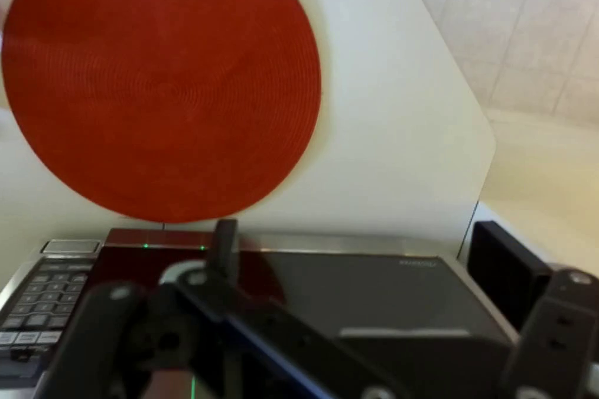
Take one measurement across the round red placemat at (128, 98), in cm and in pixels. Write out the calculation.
Actual size ≈ 37.5 cm
Edge pixels: (9, 98), (319, 98)
Apparent size = 319 - 9 = 310 px
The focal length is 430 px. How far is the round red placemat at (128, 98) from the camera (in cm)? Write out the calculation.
Distance from the camera = focal length * actual size / apparent size = 430 * 37.5 / 310 = 52.0 cm
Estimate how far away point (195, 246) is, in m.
0.56
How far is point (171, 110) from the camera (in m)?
0.54
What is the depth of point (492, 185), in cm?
64.9
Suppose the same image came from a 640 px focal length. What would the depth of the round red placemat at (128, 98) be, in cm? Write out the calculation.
Distance from the camera = focal length * actual size / apparent size = 640 * 37.5 / 310 = 77.4 cm
